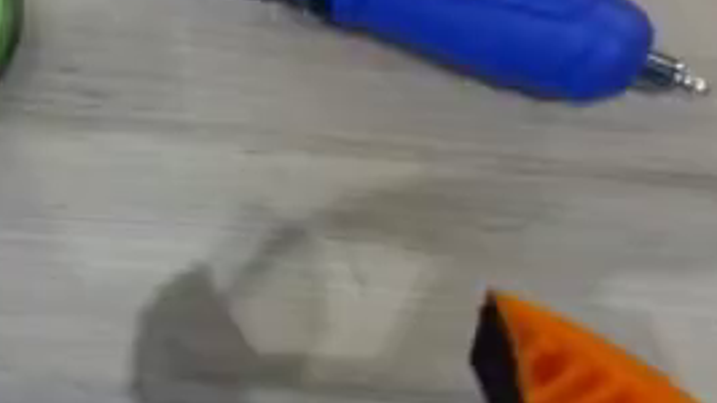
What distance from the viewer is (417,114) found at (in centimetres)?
36.8

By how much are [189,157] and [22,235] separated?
0.070 metres

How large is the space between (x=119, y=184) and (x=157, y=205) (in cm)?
1.6

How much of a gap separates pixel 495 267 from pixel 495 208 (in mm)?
21

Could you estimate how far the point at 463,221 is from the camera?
367 mm

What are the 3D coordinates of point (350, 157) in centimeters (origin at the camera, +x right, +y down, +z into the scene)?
(-0.4, -1.6, 36.6)

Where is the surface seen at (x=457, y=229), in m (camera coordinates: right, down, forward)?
(0.035, 0.011, 0.366)

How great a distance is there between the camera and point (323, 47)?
36.8 cm

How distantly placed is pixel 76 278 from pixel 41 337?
0.026 metres

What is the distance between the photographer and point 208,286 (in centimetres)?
36.2

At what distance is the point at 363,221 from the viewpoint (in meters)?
0.365

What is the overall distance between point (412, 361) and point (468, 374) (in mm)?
21

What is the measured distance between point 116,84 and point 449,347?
15.7cm

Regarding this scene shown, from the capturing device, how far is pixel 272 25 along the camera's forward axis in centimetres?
36.8

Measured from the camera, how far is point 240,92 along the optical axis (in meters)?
0.366

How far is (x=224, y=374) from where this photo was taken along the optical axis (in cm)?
36.1

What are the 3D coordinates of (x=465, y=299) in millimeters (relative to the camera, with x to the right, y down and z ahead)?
(38, 36, 365)

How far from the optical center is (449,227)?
1.202 ft
